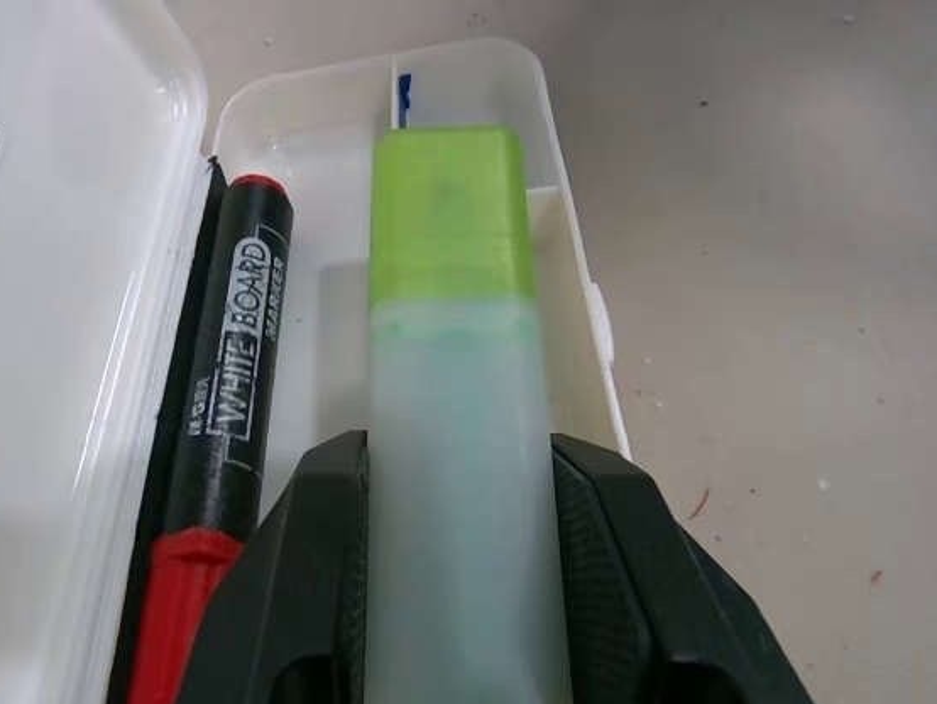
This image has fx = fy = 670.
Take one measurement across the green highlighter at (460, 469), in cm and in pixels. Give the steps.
Actual size: about 2.4 cm
Edges: (371, 469), (550, 469)
Apparent size = 550 - 371 = 179 px
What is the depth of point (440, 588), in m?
0.08
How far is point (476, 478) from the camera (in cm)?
8.7
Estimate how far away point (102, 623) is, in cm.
11.1
